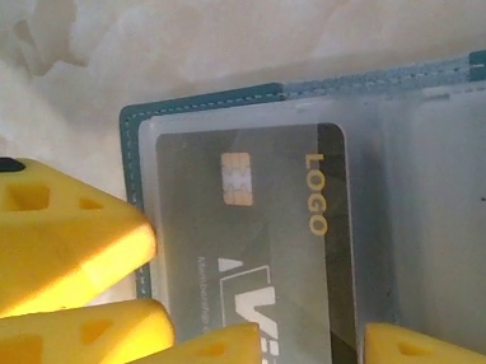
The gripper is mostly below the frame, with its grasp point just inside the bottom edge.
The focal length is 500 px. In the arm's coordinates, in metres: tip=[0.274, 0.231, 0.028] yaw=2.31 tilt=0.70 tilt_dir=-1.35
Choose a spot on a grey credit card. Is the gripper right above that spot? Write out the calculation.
Grey credit card: pixel (255, 204)
Going straight down, the gripper lands at: (325, 340)
Offset right in the image: about -0.017 m
Offset up in the image: about 0.025 m
Image right, in the arm's axes = (cos(yaw), sin(yaw)) = (cos(2.31), sin(2.31)) = (-0.674, 0.739)
Image up, in the arm's axes = (-sin(yaw), cos(yaw)) = (-0.739, -0.674)
Move = offset right * image right + offset up * image up = -0.017 * (-0.674, 0.739) + 0.025 * (-0.739, -0.674) = (-0.007, -0.029) m
Target = tip + move = (0.274, 0.231) + (-0.007, -0.029) = (0.267, 0.202) m
Distance to move = sqrt((-0.007)^2 + (-0.029)^2) = 0.030 m
Lined up (within 0.02 m)? 0.030 >= 0.02, so no
